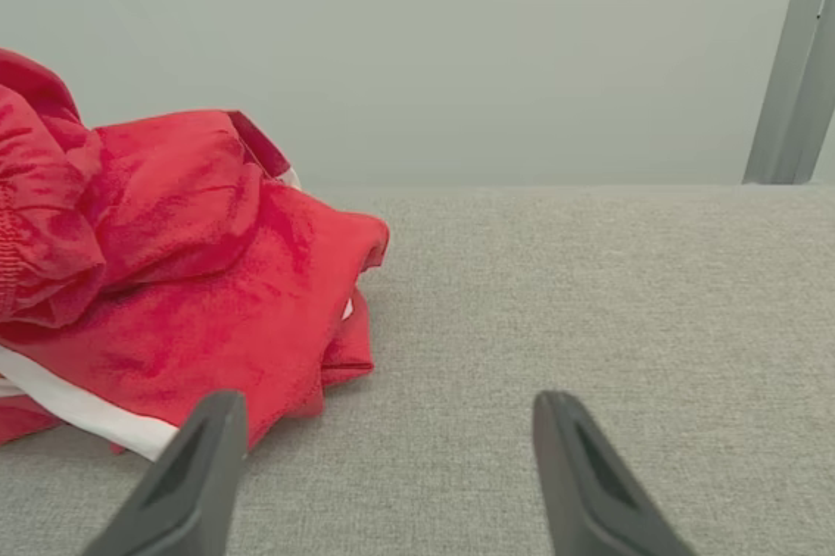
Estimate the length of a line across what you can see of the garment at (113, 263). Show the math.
True size ≈ 12.9 cm
Edges: (82, 427), (140, 121)
Size in pixels = √((140 − 82)² + (427 − 121)²) = 311 px
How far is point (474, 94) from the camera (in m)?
0.736
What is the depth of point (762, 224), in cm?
41.7
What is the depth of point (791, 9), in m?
0.665
